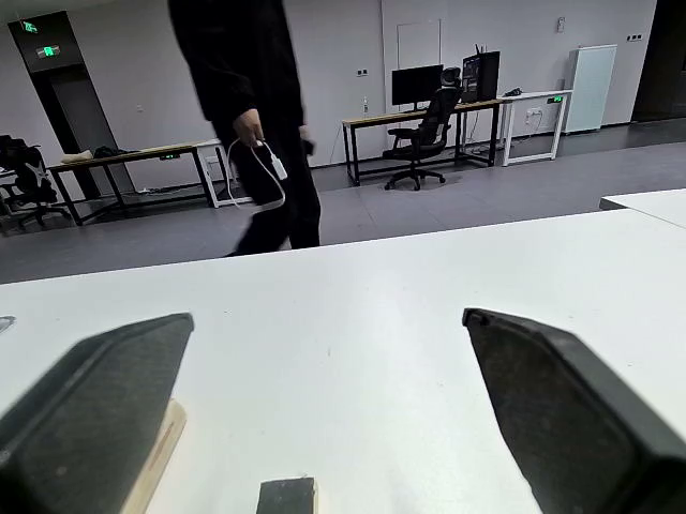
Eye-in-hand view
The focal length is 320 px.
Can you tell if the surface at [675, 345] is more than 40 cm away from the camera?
No

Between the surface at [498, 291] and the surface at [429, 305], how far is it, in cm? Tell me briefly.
As the crow flies, the surface at [429, 305] to the surface at [498, 291] is 5.7 cm.

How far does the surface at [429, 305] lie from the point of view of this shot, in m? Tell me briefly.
Looking through the camera, the surface at [429, 305] is about 0.248 m away.

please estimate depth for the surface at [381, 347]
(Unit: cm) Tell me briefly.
The surface at [381, 347] appears at a camera distance of 21.4 cm.

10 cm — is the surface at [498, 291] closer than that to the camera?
No

